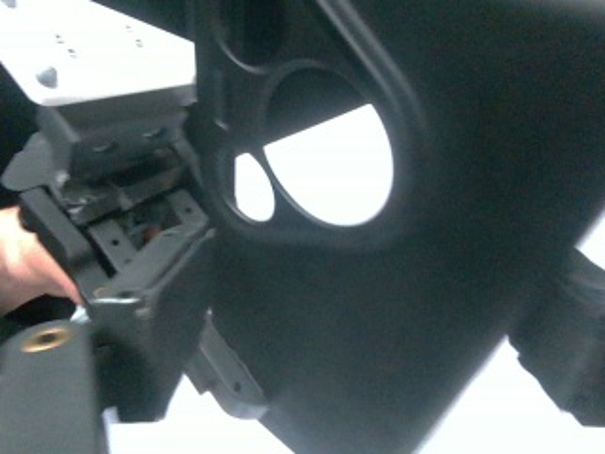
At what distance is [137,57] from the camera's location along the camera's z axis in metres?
0.139

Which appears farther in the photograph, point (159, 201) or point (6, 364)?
point (159, 201)

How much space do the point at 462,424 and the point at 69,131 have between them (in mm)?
244

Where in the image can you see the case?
[437,282]

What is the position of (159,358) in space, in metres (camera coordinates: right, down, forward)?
(-0.026, 0.024, 0.075)

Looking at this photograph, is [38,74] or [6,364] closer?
[6,364]

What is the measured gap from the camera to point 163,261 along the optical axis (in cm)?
8.0

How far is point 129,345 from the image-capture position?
0.071 m

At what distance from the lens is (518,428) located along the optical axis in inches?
8.93

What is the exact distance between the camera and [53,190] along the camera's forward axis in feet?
0.501

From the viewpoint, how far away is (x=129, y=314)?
0.070 metres

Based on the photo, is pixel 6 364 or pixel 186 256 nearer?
pixel 6 364

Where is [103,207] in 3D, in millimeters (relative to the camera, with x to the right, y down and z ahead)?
(-79, -8, 162)

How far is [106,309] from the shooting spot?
7.0cm

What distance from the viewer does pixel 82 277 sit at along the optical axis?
149mm

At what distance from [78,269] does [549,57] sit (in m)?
0.155

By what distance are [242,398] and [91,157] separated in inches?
4.07
